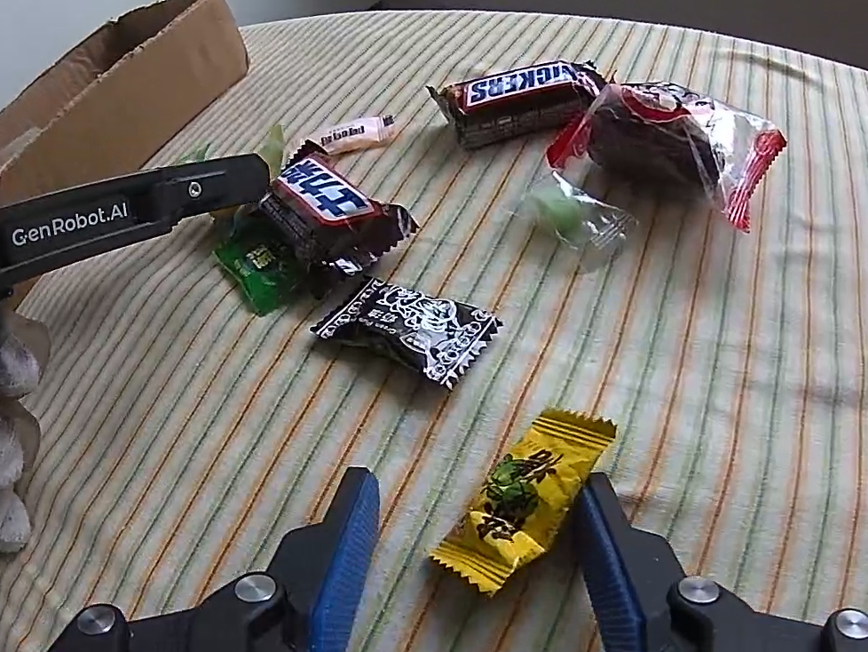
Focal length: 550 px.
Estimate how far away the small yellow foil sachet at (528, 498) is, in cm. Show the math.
Physical size ≈ 4.5 cm
Edge pixels: (468, 580), (588, 417)
Apparent size = √((588 − 468)² + (580 − 417)²) = 202 px
Distance from the camera = focal length × physical size / apparent size = 550 × 4.5 / 202 = 12.3 cm
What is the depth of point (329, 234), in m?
0.170
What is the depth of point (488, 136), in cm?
20.5
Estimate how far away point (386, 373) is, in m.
0.155
